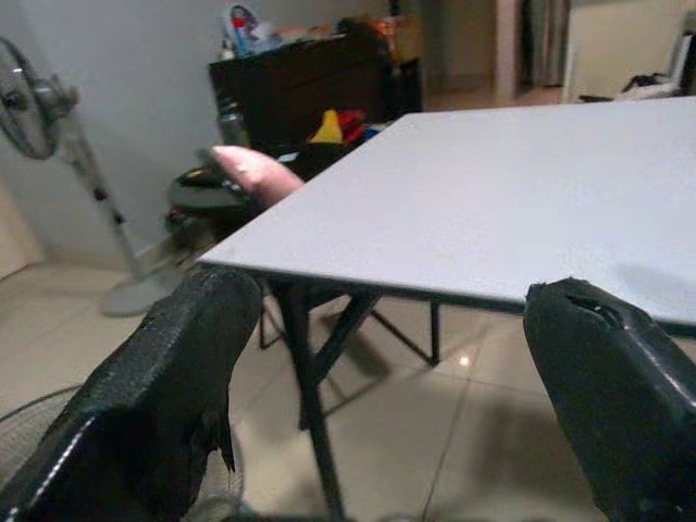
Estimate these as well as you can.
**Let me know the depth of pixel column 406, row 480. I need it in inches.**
about 36 inches

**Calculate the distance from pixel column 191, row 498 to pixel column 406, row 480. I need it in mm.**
about 947 millimeters

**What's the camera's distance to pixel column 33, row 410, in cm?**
about 56 centimeters

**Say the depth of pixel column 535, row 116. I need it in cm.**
about 79 centimeters

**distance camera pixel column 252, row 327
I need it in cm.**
about 10 centimeters

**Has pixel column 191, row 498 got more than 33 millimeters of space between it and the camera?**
yes

